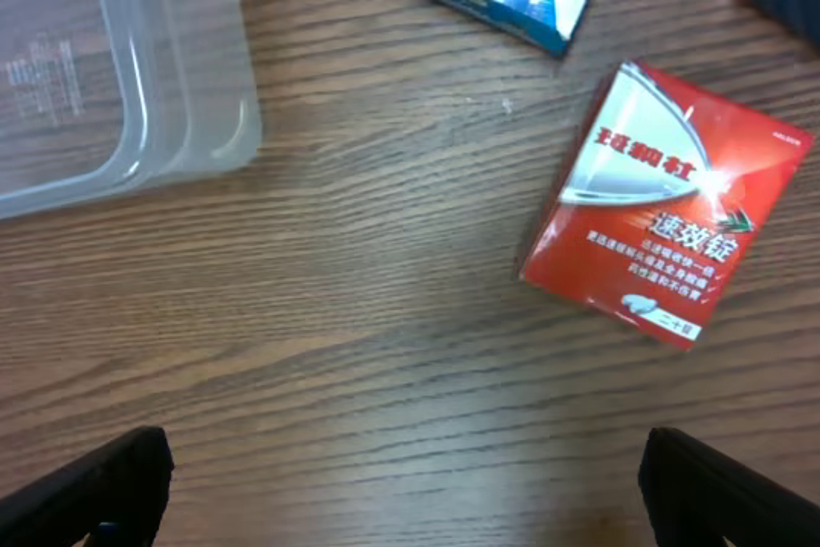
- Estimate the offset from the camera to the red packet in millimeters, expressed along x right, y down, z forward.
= (103, -40, 175)
